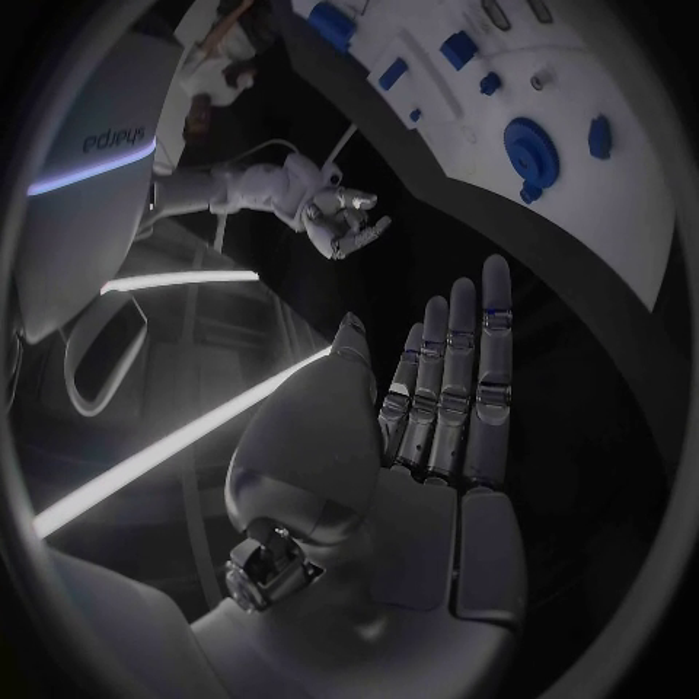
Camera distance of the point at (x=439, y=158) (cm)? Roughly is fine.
Its depth is about 30 cm.

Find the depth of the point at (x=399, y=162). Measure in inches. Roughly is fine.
Roughly 19 in from the viewpoint.

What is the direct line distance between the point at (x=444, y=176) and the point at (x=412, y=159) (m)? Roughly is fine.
My estimate is 0.12 m.

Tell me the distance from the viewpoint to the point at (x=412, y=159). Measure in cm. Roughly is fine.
Its depth is about 41 cm.

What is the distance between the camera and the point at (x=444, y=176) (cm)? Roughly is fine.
35 cm.

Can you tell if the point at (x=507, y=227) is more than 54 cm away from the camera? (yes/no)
no

